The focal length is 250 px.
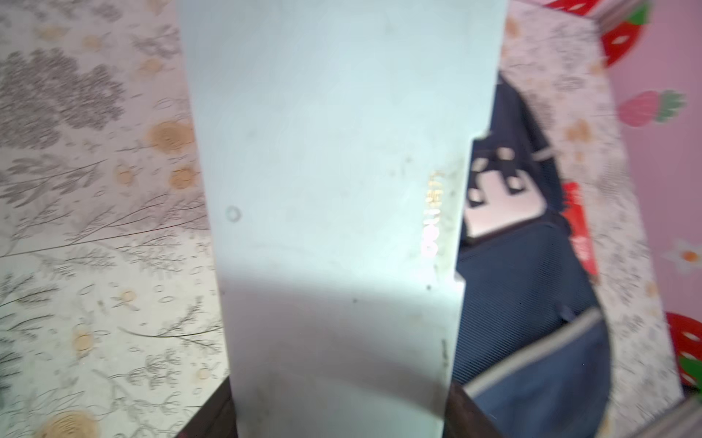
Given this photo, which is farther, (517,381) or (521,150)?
(521,150)

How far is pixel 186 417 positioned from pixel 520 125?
1.526 feet

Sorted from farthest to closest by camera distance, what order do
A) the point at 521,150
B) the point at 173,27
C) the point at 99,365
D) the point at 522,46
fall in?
the point at 522,46 → the point at 521,150 → the point at 173,27 → the point at 99,365

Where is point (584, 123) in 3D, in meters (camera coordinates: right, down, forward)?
(0.447, -0.183, 0.450)

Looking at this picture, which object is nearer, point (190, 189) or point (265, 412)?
point (265, 412)

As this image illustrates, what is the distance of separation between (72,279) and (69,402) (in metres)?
0.088

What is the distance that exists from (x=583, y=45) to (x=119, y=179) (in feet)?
2.559

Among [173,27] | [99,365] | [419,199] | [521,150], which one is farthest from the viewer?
[521,150]

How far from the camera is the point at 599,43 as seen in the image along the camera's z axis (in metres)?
0.502

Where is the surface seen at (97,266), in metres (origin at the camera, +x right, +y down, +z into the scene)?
(-0.202, 0.028, 0.203)

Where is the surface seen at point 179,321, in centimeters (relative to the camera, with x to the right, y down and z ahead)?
(-14.3, 7.6, 21.7)

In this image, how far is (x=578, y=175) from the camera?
1.397 ft

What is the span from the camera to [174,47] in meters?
0.243

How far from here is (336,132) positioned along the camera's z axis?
0.055 m

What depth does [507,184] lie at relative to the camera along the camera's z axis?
276 millimetres

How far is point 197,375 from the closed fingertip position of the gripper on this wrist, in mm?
189

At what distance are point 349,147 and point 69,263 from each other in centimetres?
26.6

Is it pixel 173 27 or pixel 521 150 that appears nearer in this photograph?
pixel 173 27

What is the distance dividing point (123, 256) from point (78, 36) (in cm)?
18.9

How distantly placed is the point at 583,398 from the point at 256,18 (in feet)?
1.172

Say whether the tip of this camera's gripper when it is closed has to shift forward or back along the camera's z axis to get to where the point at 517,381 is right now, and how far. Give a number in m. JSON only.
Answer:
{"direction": "forward", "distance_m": 0.121}

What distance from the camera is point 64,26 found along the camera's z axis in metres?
0.216

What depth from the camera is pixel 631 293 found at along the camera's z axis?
1.423 ft

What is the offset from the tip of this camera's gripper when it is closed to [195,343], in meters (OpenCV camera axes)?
(-0.129, 0.044, 0.124)

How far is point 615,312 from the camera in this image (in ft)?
1.355

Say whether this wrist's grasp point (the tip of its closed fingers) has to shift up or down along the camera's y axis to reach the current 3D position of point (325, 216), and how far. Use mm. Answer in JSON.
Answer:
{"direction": "up", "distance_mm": 54}

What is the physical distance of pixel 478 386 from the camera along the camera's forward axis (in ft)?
0.682
